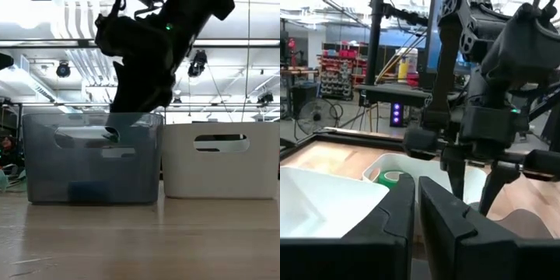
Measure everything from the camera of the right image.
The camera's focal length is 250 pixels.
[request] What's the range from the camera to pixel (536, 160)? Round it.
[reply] I'd say 29 cm.
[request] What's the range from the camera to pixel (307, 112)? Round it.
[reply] I'd say 318 cm.
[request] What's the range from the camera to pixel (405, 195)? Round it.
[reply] I'd say 8 cm.
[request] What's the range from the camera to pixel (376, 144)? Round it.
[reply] I'd say 74 cm.
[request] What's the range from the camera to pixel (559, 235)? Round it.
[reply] I'd say 44 cm.
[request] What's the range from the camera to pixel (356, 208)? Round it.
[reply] I'd say 37 cm.
